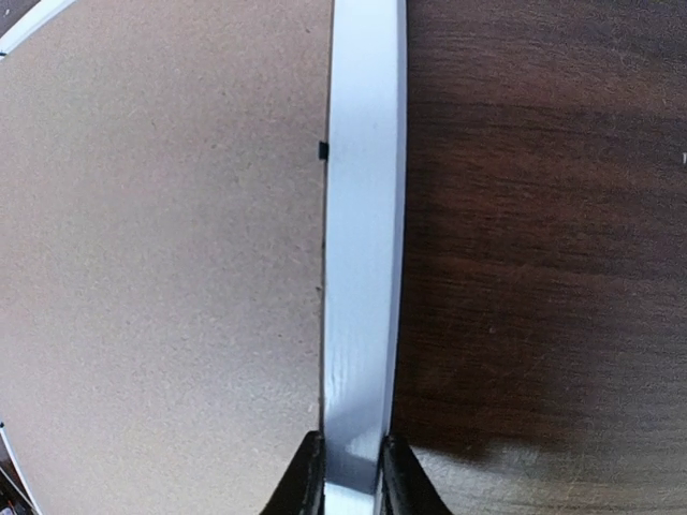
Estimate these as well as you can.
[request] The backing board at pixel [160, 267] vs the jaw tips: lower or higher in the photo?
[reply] higher
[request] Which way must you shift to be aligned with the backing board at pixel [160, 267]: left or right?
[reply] left
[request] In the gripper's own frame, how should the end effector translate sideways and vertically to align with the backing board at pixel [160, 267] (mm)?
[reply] left by 66, up by 38
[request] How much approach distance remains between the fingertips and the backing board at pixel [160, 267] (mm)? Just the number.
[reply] 39
